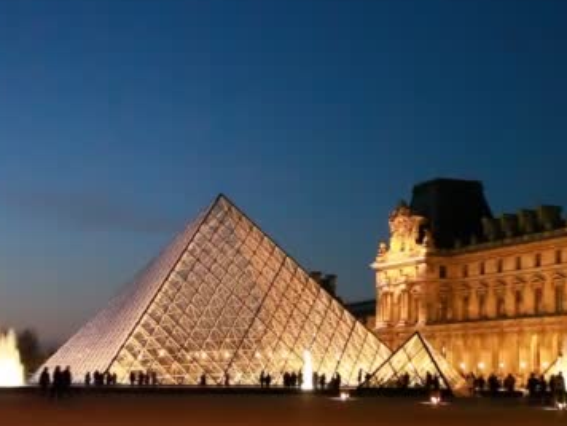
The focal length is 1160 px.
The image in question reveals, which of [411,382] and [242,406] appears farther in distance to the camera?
[411,382]

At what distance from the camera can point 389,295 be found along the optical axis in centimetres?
7104

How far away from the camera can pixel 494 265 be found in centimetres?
6443

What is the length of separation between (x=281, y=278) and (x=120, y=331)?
19.3 ft

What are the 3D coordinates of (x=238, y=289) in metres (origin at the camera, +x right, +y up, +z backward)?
(-1.55, -2.61, -39.63)

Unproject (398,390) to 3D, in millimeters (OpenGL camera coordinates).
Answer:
(3473, -5322, -34642)

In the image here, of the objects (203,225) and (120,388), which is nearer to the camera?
(120,388)

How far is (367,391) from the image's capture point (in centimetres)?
3397

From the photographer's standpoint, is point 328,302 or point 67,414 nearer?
point 67,414

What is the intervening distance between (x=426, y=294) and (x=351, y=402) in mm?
41462

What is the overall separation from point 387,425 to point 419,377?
20643mm

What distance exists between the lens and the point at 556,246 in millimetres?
59173

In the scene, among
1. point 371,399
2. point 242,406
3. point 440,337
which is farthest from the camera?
point 440,337

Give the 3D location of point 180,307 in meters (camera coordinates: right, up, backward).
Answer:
(-3.40, -3.12, -38.55)

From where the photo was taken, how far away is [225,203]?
140ft

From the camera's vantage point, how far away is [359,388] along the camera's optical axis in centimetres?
3423

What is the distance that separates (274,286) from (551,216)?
27.7 m

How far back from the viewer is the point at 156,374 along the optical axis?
3772 centimetres

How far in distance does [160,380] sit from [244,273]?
4.88 m

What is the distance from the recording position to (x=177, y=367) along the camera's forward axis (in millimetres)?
38035

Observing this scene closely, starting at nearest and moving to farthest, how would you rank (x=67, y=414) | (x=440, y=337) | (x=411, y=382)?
(x=67, y=414) < (x=411, y=382) < (x=440, y=337)

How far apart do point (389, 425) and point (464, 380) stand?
73.9ft

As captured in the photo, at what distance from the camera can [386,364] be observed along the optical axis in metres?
36.7
